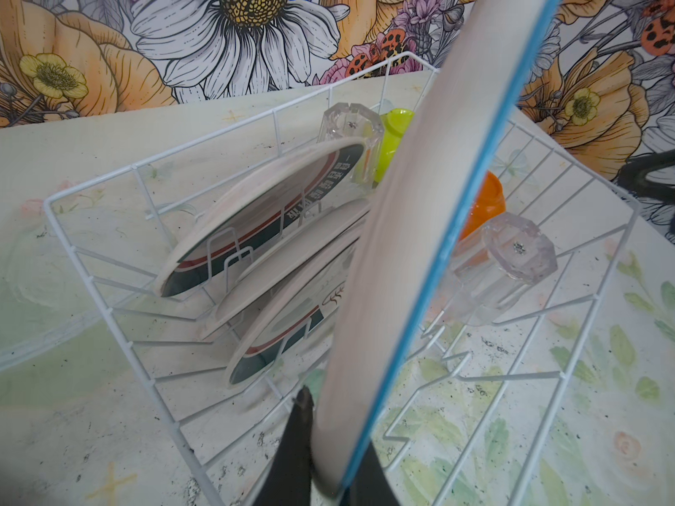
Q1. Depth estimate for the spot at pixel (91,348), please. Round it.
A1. Roughly 10 inches.

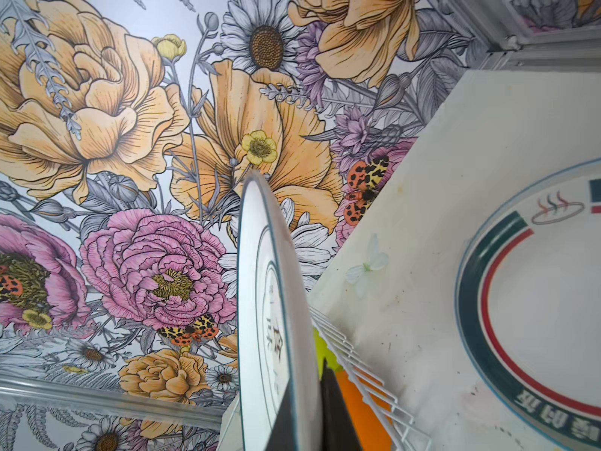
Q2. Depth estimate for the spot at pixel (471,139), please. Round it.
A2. Roughly 14 inches.

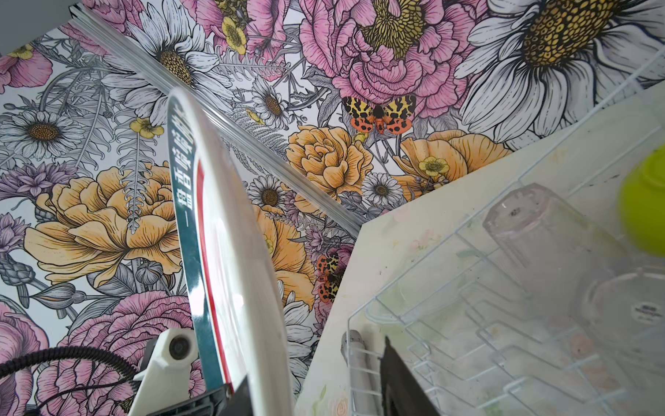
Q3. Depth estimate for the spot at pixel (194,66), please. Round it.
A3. Roughly 25 inches.

